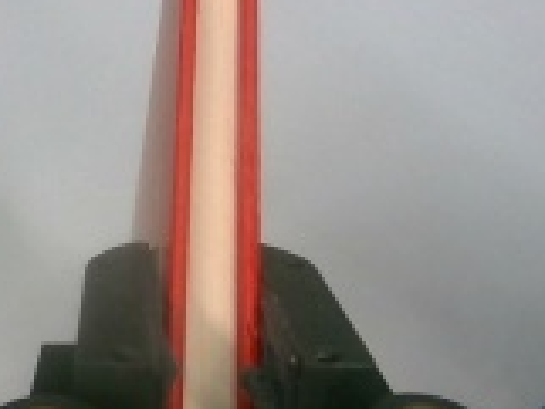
Tell me the distance between the camera and the spot at (99, 218). Report lengths in cm.
Roughly 36.3 centimeters from the viewpoint.

Tell me the distance between the camera and the spot at (522, 359). Report lengths in cm.
Roughly 34.3 centimeters from the viewpoint.

Tell me the distance between the camera and the spot at (228, 403). Report lengths in cm.
Roughly 8.6 centimeters from the viewpoint.

Tell me the distance between the camera and the spot at (15, 1). Report lengths in cm.
Roughly 43.0 centimeters from the viewpoint.

